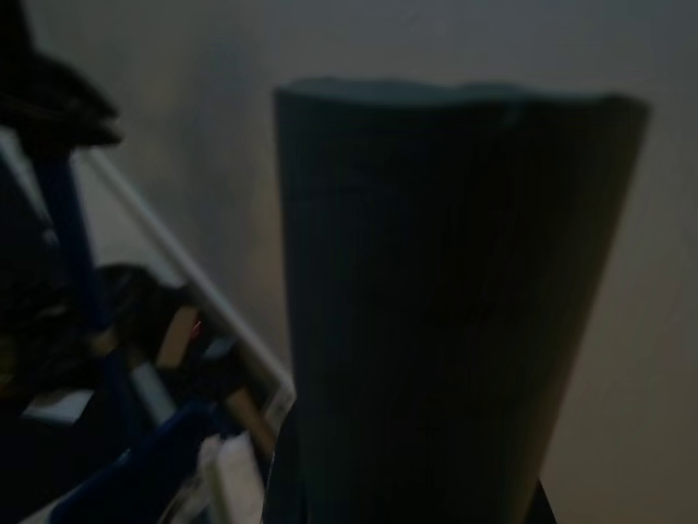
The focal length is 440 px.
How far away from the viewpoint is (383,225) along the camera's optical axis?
0.199 ft

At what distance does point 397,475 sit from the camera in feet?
0.204

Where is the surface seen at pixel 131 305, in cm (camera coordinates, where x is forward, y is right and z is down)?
(77.3, -38.4, 8.3)

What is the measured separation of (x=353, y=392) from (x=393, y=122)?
42 millimetres

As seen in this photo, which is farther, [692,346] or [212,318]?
[212,318]

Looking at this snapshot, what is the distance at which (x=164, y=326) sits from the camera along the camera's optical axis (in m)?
0.812

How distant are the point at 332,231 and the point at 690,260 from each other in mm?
257

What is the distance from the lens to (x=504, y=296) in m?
0.062

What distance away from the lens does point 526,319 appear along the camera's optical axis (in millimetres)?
63

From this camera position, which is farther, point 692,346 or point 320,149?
point 692,346

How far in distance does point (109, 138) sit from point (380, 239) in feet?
0.754

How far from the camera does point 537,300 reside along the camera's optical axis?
0.065m

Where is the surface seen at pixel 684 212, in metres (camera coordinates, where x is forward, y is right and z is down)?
(0.231, 0.176, -0.024)

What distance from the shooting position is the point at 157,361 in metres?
0.772

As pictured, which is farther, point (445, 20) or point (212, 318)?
point (212, 318)

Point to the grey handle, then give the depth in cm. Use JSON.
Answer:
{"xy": [447, 307], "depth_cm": 5.9}

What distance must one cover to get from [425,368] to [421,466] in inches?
0.63

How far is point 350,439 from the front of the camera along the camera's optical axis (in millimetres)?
63
